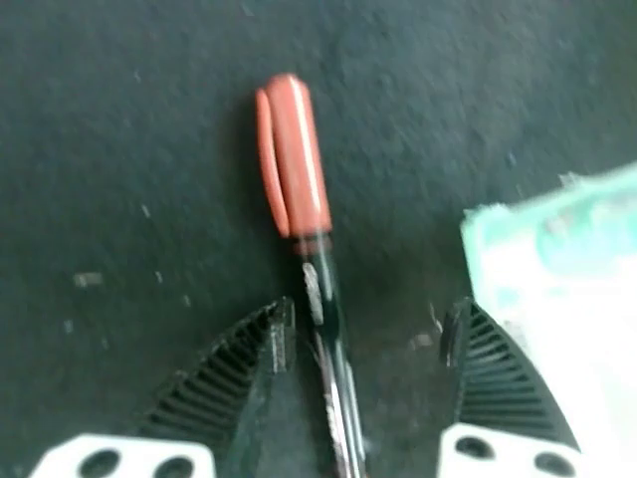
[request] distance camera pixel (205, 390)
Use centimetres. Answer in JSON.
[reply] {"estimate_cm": 9.2}
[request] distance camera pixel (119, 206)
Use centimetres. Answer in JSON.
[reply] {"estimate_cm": 11.1}
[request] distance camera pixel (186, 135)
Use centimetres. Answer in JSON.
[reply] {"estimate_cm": 11.7}
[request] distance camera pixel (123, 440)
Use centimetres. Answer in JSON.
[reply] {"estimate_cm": 7.5}
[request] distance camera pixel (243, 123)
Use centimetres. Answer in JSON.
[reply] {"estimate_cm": 12.2}
